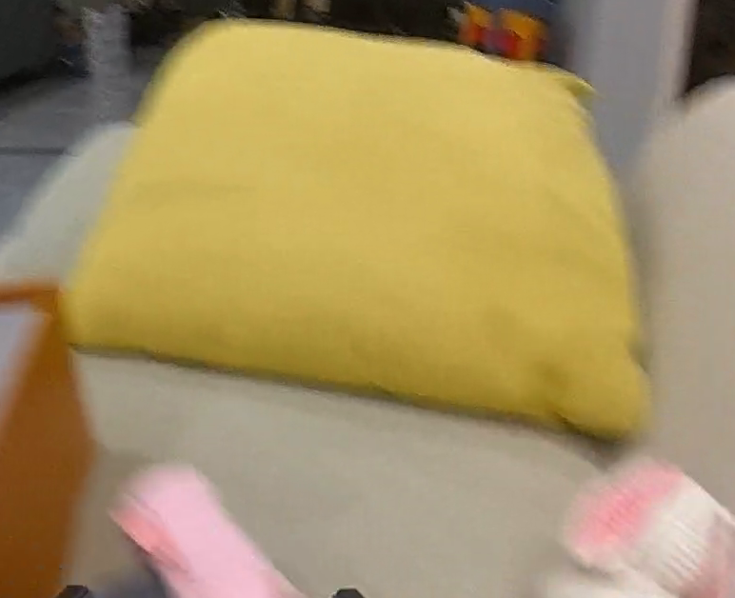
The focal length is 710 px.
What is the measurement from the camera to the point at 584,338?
1.532 feet

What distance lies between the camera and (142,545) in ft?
0.813

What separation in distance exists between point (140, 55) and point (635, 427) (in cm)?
420.7

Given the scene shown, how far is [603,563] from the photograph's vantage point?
0.982ft

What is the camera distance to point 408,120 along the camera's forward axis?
556mm

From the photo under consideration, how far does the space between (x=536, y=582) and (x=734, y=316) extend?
21.0 centimetres

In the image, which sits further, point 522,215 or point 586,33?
point 586,33

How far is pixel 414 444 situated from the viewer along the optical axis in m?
0.459

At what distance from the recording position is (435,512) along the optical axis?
405 millimetres

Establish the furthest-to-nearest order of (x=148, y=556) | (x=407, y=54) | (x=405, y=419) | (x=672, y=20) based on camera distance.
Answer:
(x=672, y=20), (x=407, y=54), (x=405, y=419), (x=148, y=556)

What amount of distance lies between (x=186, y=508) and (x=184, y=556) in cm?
2.1

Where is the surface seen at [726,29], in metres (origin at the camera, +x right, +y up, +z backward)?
(1.744, 1.332, -2.866)

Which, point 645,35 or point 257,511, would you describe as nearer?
point 257,511

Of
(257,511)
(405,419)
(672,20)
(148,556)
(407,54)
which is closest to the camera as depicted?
(148,556)

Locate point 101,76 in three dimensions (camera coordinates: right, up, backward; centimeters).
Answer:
(-137.3, 126.4, -352.4)

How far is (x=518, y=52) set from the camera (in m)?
2.237

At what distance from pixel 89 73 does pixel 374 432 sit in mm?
3695

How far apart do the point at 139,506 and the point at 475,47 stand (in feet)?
7.588

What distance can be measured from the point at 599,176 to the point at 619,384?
188mm

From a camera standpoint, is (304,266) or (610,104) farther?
(610,104)

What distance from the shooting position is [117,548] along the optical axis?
342 mm

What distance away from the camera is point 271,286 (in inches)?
18.98

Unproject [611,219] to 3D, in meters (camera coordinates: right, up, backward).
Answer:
(0.192, 0.067, -0.528)
